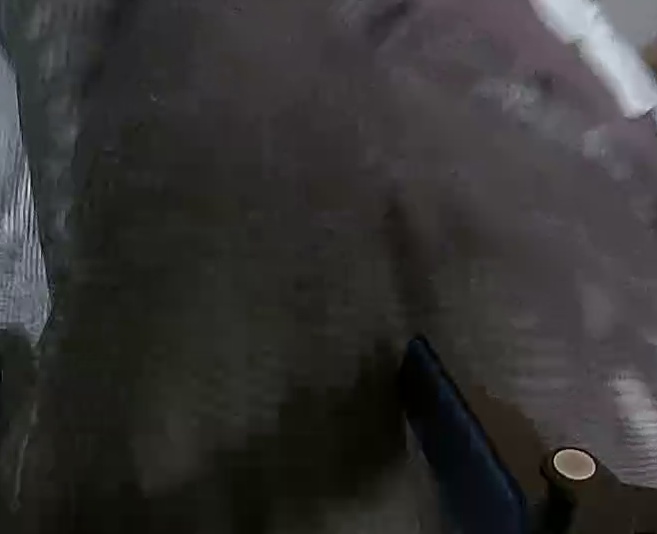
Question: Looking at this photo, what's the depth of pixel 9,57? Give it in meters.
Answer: Close to 0.122 m.

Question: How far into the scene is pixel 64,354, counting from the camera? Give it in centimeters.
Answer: Estimated at 10.4 cm.

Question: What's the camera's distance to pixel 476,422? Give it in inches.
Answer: 3.8 in from the camera.

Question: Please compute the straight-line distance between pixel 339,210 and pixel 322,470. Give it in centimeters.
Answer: Around 5.8 cm.

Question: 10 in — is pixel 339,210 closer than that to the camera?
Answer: yes

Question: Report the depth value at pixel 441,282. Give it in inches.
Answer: Looks like 5.9 in.

